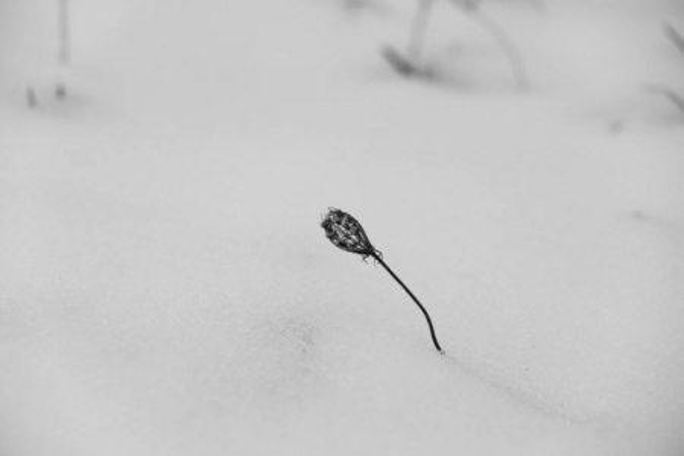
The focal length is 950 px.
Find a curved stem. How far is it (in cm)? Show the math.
Pixel: (414, 301)
Opposite edges: (376, 254), (444, 353)
Size in pixels = sqrt((444 - 376)^2 + (353 - 254)^2) = 120 px
Actual size: about 8.5 cm
Depth = focal length * actual size / size in pixels = 950 * 8.5 / 120 = 67.3 cm
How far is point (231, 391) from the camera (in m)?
0.65
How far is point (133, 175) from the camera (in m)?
0.82
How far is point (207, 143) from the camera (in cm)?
87.1
